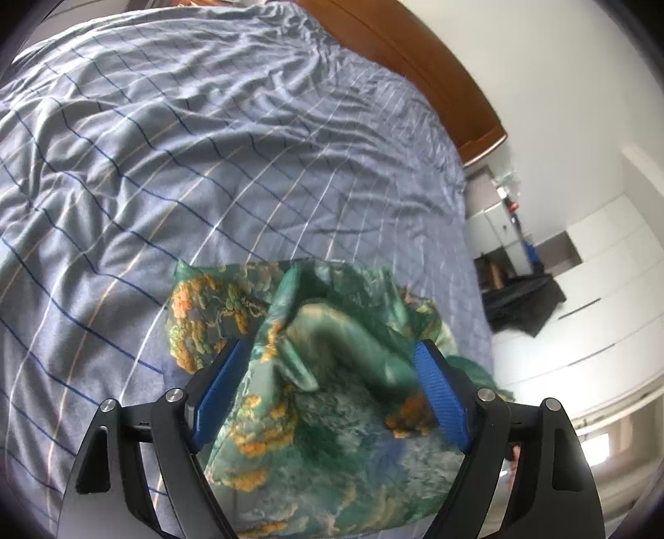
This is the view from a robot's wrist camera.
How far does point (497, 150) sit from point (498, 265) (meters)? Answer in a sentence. The distance separating point (498, 265) and point (497, 150) is roughly 1.03 m.
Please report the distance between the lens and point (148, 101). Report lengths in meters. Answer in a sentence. The depth of point (148, 101) is 0.19 m.
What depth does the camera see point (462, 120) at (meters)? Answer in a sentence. The camera sees point (462, 120) at a depth of 1.33 m.
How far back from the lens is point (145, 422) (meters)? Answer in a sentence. From the lens, point (145, 422) is about 0.06 m away.
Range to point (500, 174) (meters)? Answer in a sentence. Point (500, 174) sits 1.63 m from the camera.
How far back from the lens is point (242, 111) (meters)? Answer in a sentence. The range from the camera to point (242, 111) is 0.33 m.
